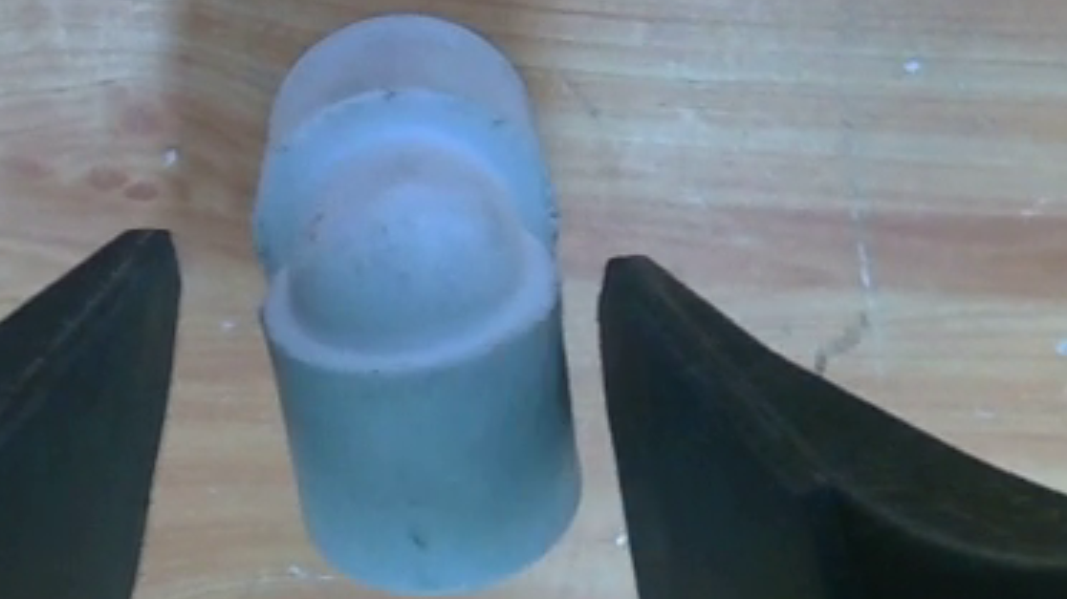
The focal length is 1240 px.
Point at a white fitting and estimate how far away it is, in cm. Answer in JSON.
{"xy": [405, 187], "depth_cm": 13.2}
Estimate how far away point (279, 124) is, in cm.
16.0
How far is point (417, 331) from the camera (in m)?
0.127
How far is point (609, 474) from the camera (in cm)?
19.9
